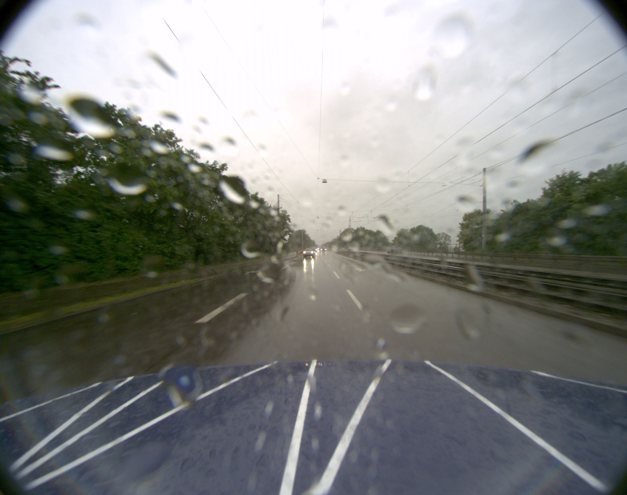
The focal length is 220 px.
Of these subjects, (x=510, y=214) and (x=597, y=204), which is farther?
(x=510, y=214)

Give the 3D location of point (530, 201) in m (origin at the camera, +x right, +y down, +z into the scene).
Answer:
(24.84, -5.59, 25.33)

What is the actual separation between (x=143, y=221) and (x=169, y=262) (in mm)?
2898

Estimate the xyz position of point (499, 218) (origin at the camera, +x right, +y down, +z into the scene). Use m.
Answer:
(26.80, -4.53, 32.01)

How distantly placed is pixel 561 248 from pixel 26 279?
35.9 meters

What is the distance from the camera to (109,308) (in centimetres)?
621

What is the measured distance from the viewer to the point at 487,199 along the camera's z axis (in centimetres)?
3030

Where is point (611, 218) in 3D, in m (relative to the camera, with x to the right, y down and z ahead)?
(23.68, -2.49, 17.55)

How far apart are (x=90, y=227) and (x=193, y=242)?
6884mm

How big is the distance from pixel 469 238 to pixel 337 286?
119 feet

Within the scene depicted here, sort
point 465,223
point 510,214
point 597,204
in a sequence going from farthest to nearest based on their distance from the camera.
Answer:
point 465,223 → point 510,214 → point 597,204

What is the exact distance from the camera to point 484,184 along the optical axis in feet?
100

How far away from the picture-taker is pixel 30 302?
719 cm

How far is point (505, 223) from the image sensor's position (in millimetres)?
27561

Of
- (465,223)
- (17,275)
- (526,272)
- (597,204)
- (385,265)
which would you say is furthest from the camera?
(465,223)

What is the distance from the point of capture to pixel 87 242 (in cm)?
973

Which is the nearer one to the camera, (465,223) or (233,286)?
(233,286)

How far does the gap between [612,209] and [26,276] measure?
122 ft

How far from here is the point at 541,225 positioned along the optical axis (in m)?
23.2

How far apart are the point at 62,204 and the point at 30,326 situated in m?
6.70

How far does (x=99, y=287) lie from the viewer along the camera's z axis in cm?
972

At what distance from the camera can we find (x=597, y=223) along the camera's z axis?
1848 cm
